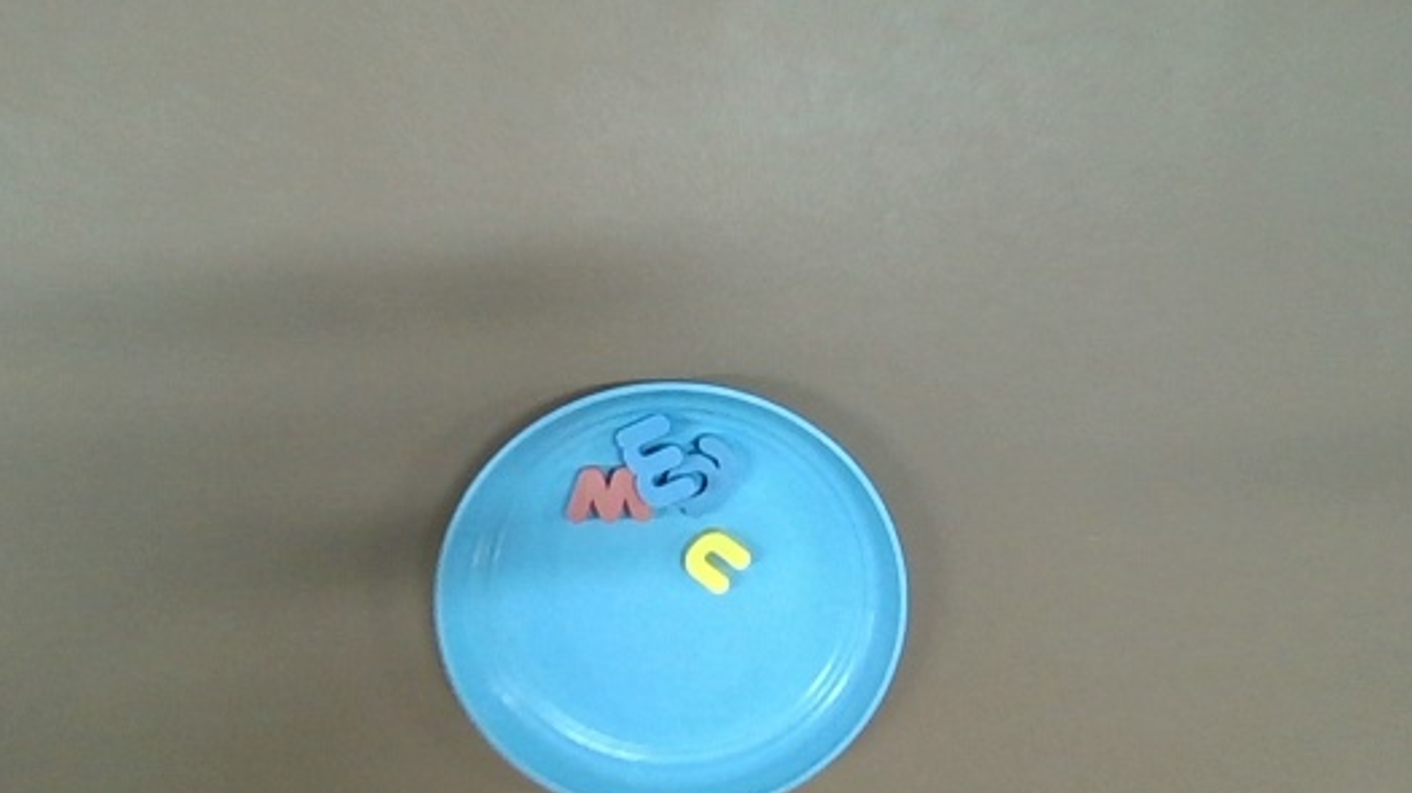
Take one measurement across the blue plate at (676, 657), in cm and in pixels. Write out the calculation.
Actual size ≈ 19.8 cm
Opposite edges: (437, 600), (905, 600)
Size in the image = 905 − 437 = 468 px
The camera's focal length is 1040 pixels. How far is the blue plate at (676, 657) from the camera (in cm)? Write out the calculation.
Depth = focal length × actual size / size in the image = 1040 × 19.8 / 468 = 44.0 cm
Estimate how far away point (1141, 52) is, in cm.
40.9
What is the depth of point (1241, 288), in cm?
43.5
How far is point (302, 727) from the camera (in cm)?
47.6
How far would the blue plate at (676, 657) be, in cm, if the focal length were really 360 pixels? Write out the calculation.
Depth = focal length × actual size / size in the image = 360 × 19.8 / 468 = 15.2 cm
